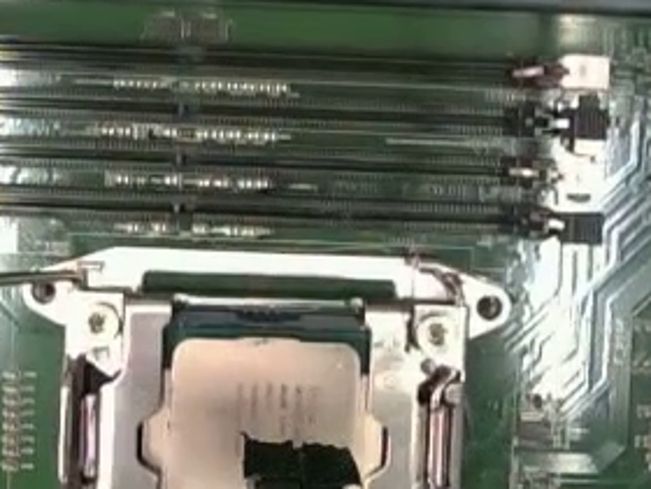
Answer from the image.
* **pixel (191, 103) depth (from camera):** 7.6 inches
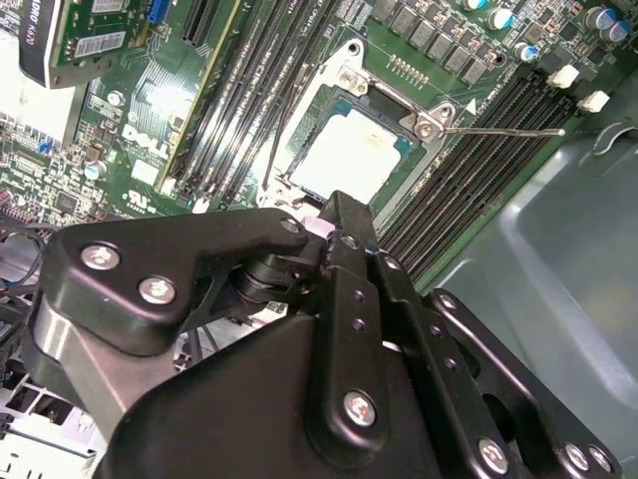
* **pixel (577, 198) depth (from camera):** 7.5 inches
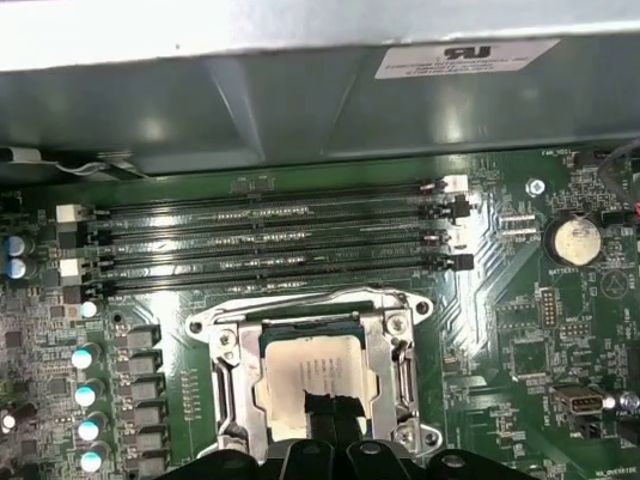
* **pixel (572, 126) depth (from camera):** 6.6 inches
